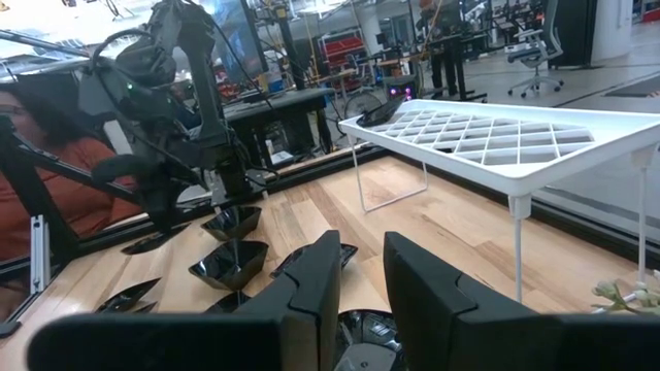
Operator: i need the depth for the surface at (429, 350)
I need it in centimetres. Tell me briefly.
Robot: The depth of the surface at (429, 350) is 7.0 centimetres.
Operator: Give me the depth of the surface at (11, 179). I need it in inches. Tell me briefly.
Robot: The surface at (11, 179) sits 22.4 inches from the camera.
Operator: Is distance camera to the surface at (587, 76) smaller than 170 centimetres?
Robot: no
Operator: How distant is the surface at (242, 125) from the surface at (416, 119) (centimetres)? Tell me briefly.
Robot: The Euclidean distance from the surface at (416, 119) to the surface at (242, 125) measures 82.6 centimetres.
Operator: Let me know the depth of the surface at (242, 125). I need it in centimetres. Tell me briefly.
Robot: The surface at (242, 125) sits 115.5 centimetres from the camera.
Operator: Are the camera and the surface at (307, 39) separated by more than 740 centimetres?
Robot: no
